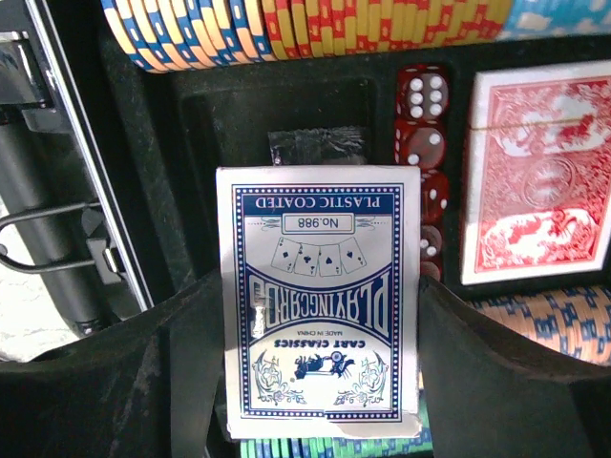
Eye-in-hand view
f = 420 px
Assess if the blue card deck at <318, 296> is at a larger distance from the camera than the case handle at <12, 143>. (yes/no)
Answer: no
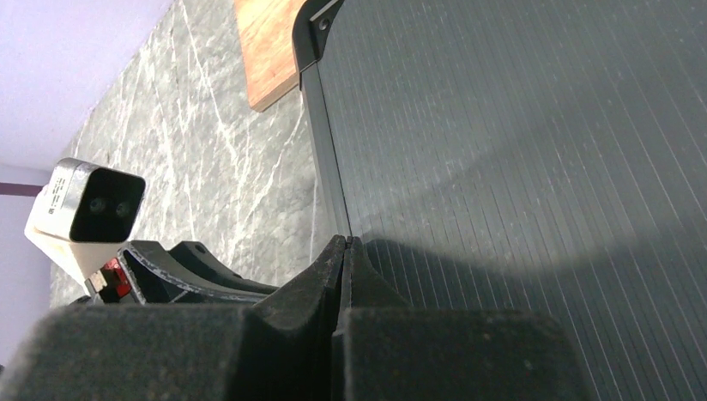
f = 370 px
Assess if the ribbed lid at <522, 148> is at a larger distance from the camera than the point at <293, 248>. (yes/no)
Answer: no
